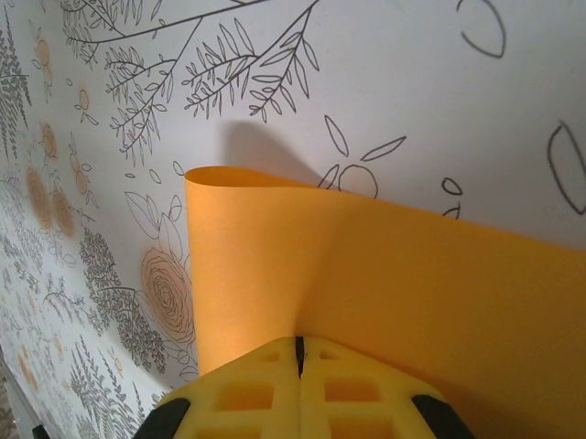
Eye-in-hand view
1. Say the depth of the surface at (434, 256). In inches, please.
About 2.6 in from the camera.
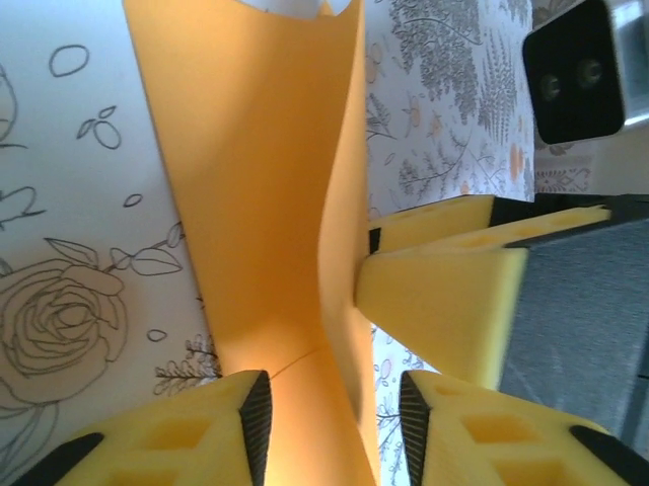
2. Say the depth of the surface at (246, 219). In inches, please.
About 4.2 in from the camera.
